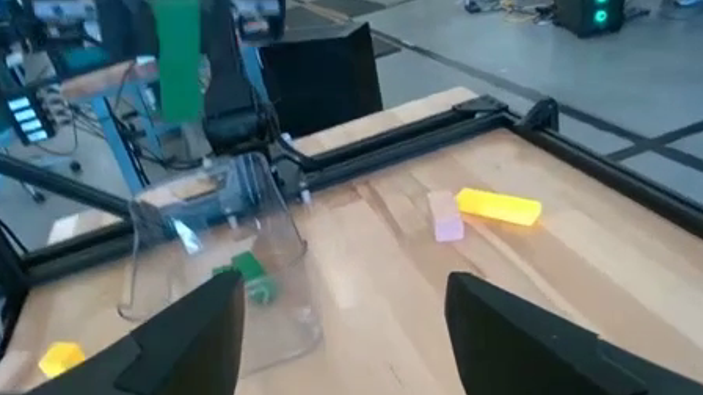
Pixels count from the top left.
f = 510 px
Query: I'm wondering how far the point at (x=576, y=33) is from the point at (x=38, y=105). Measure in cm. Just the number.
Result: 335
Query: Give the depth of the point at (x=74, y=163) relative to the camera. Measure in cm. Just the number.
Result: 299
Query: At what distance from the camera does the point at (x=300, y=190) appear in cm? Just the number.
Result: 69
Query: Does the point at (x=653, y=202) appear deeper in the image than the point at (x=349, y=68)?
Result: No
